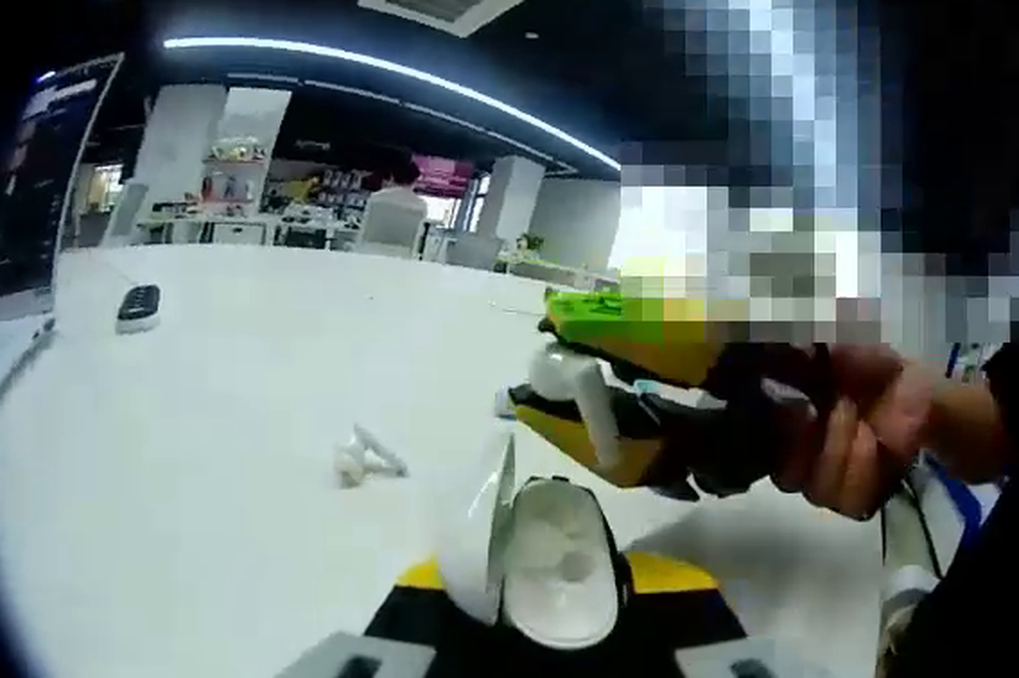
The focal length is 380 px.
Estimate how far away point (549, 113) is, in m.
3.48
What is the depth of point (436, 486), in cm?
15.6
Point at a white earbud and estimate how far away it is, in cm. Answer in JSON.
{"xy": [564, 375], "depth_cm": 8.4}
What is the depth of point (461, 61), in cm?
249.1
